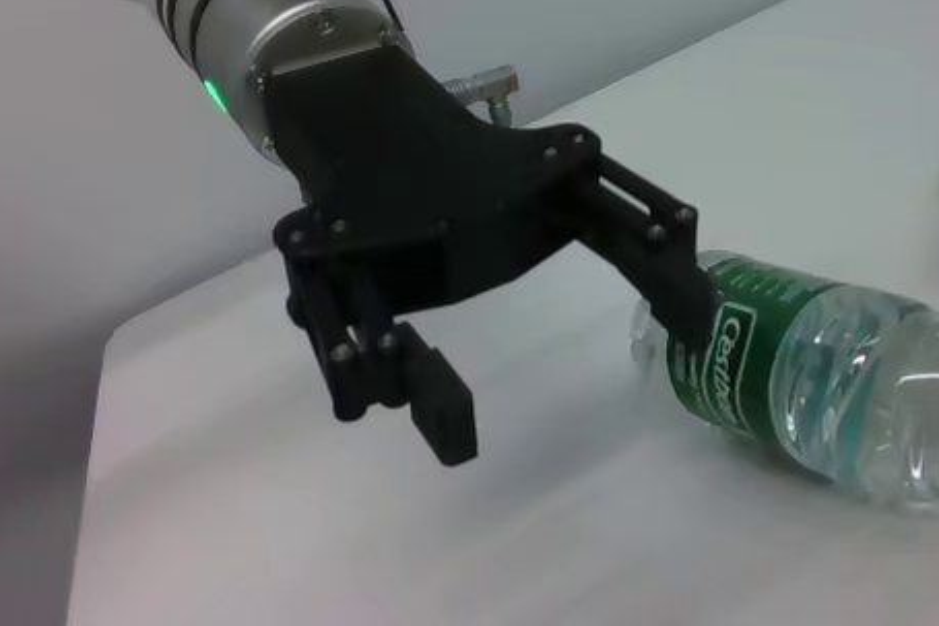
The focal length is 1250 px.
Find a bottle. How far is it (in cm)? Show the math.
Location: (873, 389)
Endpoints: (840, 483), (928, 308)
Apparent size = √((928 - 840)² + (483 - 308)²) = 196 px
Real size ≈ 5.8 cm
Depth = focal length · real size / apparent size = 1250 · 5.8 / 196 = 37.0 cm
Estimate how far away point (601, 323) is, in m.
0.558
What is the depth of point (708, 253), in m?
0.452
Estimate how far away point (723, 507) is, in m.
0.414
